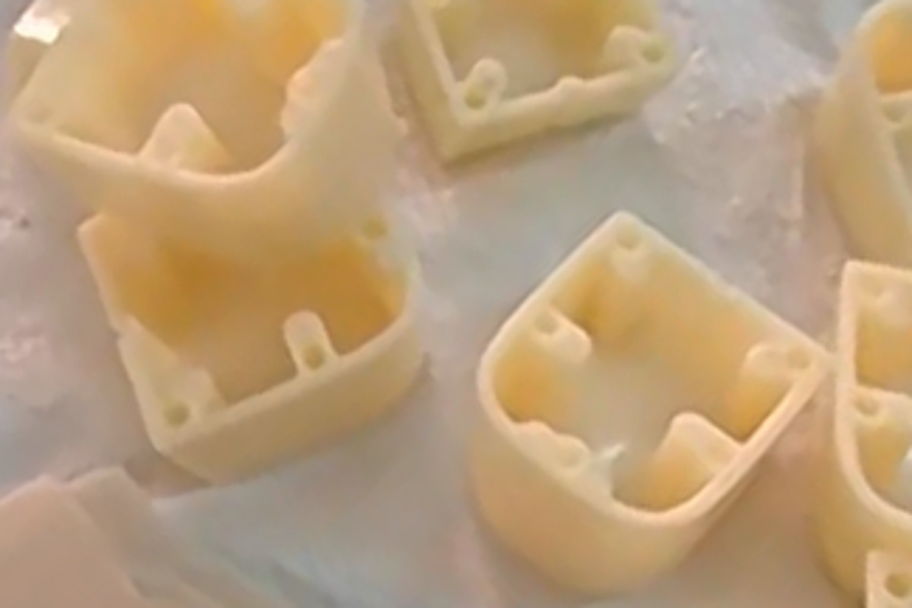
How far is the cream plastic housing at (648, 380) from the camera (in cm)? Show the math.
Edges: (723, 280), (517, 555)
Physical span: about 6.4 cm
Span in the image = sqrt((723 - 517)^2 + (555 - 280)^2) = 344 px
Focal length: about 1740 px
Depth = focal length * physical span / span in the image = 1740 * 6.4 / 344 = 32.4 cm
